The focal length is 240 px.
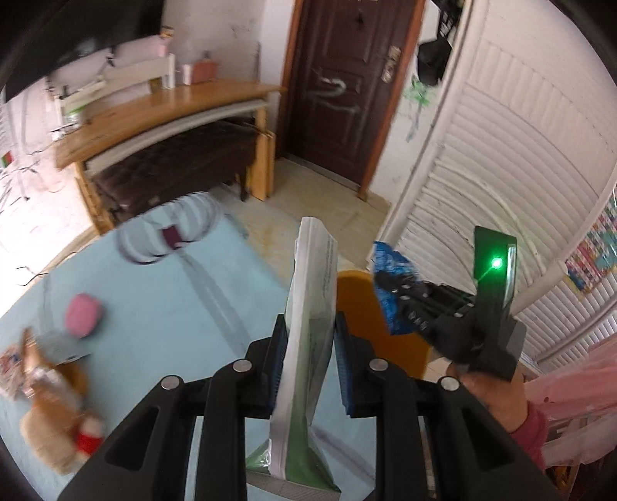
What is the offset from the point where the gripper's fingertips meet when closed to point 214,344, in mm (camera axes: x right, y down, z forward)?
(-80, 34, 51)

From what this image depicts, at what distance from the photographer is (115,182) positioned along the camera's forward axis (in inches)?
27.87

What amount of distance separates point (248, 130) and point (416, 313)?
1.303 m

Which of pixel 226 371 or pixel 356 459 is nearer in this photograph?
pixel 226 371

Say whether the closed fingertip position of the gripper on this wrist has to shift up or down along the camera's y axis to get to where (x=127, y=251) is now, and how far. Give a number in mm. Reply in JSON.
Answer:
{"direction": "up", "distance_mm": 48}

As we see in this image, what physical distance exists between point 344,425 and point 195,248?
0.228m

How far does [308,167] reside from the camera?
186.0 cm

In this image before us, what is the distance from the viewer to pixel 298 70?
1.340 meters

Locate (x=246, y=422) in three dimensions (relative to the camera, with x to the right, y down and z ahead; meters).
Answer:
(-0.048, 0.121, 0.145)

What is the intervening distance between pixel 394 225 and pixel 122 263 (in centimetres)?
52.2

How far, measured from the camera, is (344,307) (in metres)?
0.457

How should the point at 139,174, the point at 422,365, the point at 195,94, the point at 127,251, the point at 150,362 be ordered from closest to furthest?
1. the point at 150,362
2. the point at 127,251
3. the point at 422,365
4. the point at 139,174
5. the point at 195,94

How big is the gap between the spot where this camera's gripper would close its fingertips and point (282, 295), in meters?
0.097

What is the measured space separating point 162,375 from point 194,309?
0.069 m

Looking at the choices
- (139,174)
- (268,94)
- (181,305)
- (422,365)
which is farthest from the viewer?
(268,94)

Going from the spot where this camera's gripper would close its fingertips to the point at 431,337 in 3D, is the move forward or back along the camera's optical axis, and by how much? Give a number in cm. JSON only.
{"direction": "forward", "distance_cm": 3.0}

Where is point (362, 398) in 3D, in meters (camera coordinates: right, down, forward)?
(0.017, 0.043, 0.065)

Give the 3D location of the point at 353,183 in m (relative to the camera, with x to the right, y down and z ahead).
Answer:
(0.337, -0.609, 1.733)

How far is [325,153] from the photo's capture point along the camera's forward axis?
67.29 inches

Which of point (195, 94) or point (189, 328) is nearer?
point (189, 328)

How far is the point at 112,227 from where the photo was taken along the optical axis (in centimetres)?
67.0

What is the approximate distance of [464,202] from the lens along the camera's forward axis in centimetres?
38.5

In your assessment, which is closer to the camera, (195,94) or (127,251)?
(127,251)

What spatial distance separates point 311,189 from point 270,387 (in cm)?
169.5

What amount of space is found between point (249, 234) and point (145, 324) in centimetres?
115.8

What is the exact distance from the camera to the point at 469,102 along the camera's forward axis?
51.2 centimetres

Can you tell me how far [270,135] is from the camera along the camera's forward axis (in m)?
1.191
